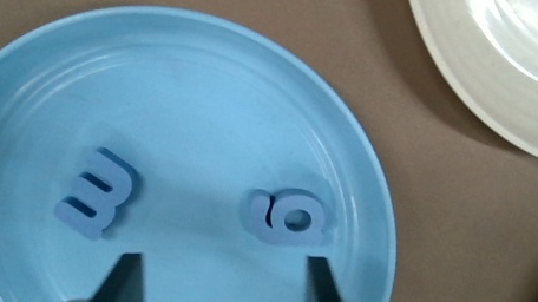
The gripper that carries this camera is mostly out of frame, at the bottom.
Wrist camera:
I need to move sideways to line up with the blue plate at (x=14, y=100), and the move is 8.9 cm to the left.
The fingertips would draw level with the blue plate at (x=14, y=100) after a forward move of 3.1 cm.
